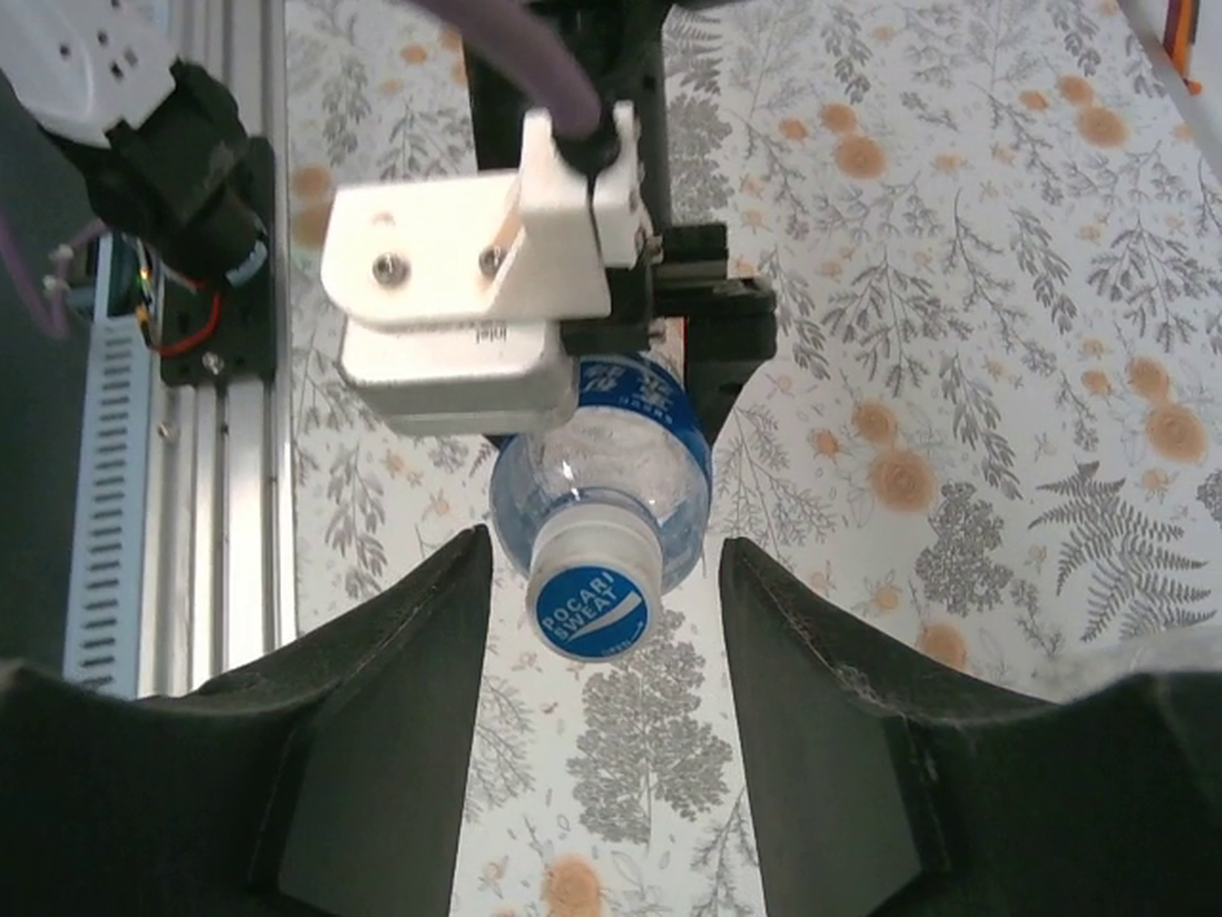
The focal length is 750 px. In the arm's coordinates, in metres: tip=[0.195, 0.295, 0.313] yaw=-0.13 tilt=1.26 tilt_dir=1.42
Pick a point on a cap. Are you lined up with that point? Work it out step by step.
Cap: pixel (596, 564)
Going straight down, the gripper lands at: (603, 566)
Offset right in the picture ≈ -0.001 m
Offset up in the picture ≈ 0.001 m
Picture right, in the arm's axes = (cos(yaw), sin(yaw)) = (cos(-0.13), sin(-0.13)) = (0.992, -0.130)
Picture up, in the arm's axes = (-sin(yaw), cos(yaw)) = (0.130, 0.992)
Move = offset right × picture right + offset up × picture up = -0.001 × (0.992, -0.130) + 0.001 × (0.130, 0.992) = (-0.001, 0.001) m
New position = tip + move = (0.195, 0.295) + (-0.001, 0.001) = (0.194, 0.296) m
Length of the move = √((-0.001)² + 0.001²) = 0.001 m
Lined up (within 0.02 m)? 0.001 < 0.02, so yes
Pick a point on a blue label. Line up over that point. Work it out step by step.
Blue label: pixel (592, 612)
Going straight down, the gripper lands at: (603, 566)
Offset right in the picture ≈ -0.002 m
Offset up in the picture ≈ -0.008 m
Picture right, in the arm's axes = (cos(yaw), sin(yaw)) = (cos(-0.13), sin(-0.13)) = (0.992, -0.130)
Picture up, in the arm's axes = (-sin(yaw), cos(yaw)) = (0.130, 0.992)
Move = offset right × picture right + offset up × picture up = -0.002 × (0.992, -0.130) + (-0.008) × (0.130, 0.992) = (-0.003, -0.008) m
New position = tip + move = (0.195, 0.295) + (-0.003, -0.008) = (0.192, 0.287) m
Length of the move = √((-0.003)² + (-0.008)²) = 0.009 m
Lined up before moving (within 0.02 m)? 0.009 < 0.02, so yes
